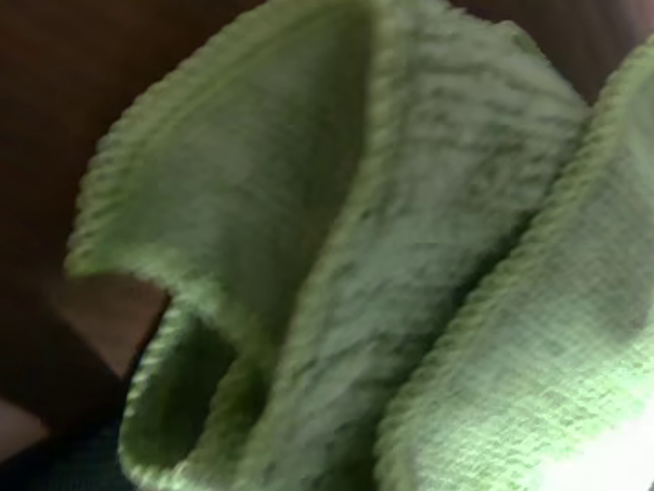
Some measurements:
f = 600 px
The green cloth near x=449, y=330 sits 24 millimeters from the gripper's fingertips.
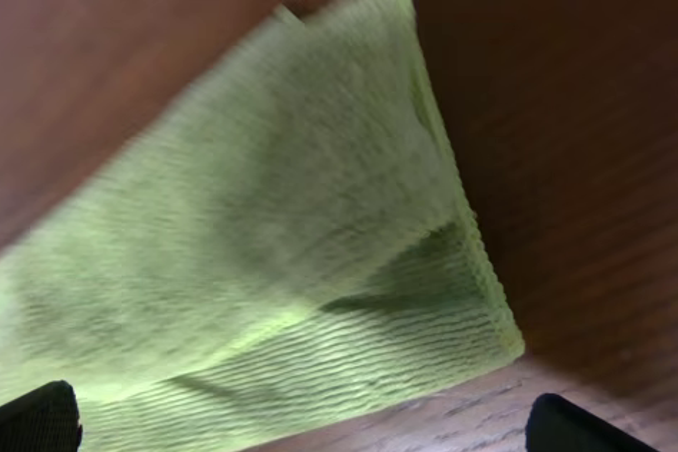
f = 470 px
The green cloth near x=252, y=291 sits 66 millimeters from the gripper's fingertips.
